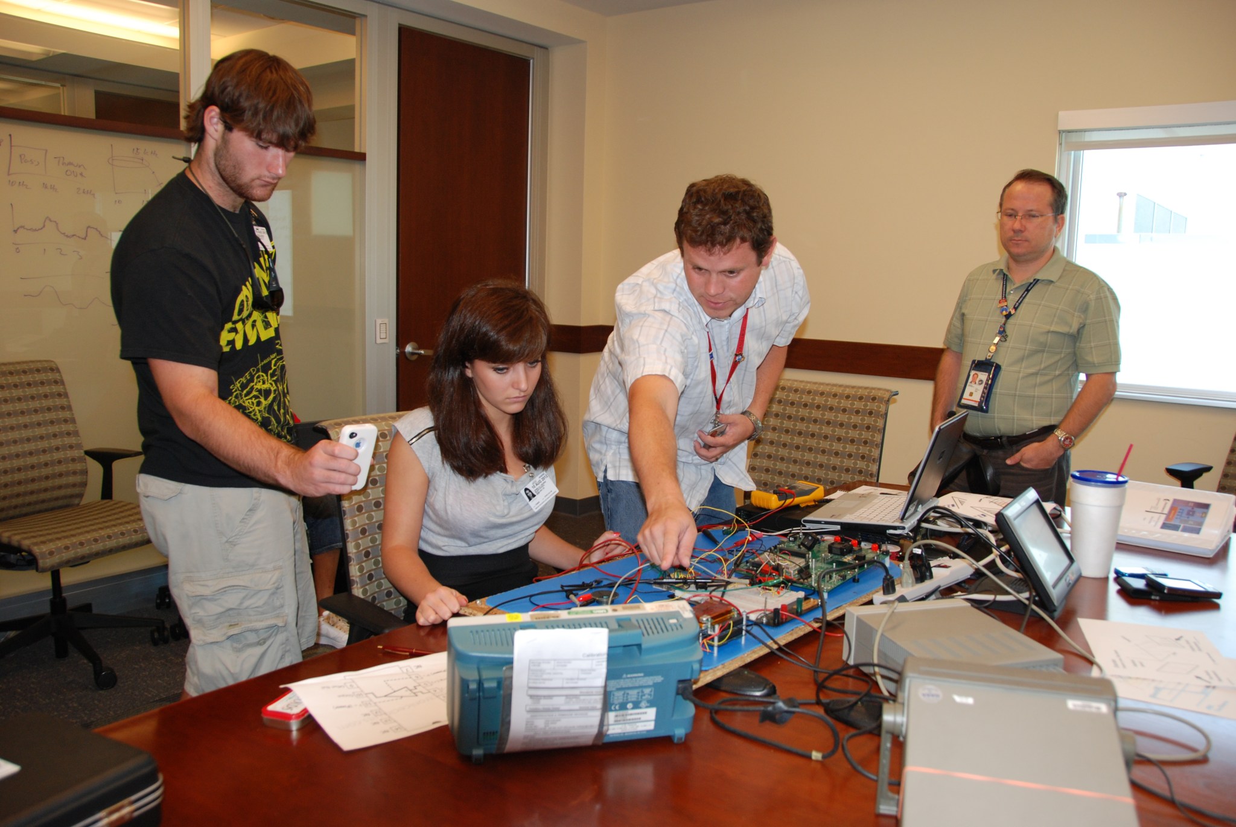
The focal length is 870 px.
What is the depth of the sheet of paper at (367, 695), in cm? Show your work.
Edge pixels: (287, 686), (447, 654)
Actual size ≈ 22.2 cm
Size in pixels = √((447 − 287)² + (686 − 654)²) = 163 px
Distance = focal length × actual size ÷ size in pixels = 870 × 22.2 ÷ 163 = 118.5 cm
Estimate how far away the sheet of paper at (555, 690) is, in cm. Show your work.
Edge pixels: (556, 628), (556, 747)
Actual size ≈ 13.8 cm
Size in pixels = 747 − 628 = 119 px
Distance = focal length × actual size ÷ size in pixels = 870 × 13.8 ÷ 119 = 100.9 cm
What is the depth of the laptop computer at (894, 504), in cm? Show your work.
Edge pixels: (806, 525), (967, 414)
Actual size ≈ 43.9 cm
Size in pixels = √((967 − 806)² + (525 − 414)²) = 196 px
Distance = focal length × actual size ÷ size in pixels = 870 × 43.9 ÷ 196 = 194.9 cm
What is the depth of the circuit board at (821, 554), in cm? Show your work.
Edge pixels: (738, 568), (888, 554)
Actual size ≈ 29.0 cm
Size in pixels = √((888 − 738)² + (568 − 554)²) = 151 px
Distance = focal length × actual size ÷ size in pixels = 870 × 29.0 ÷ 151 = 167.1 cm
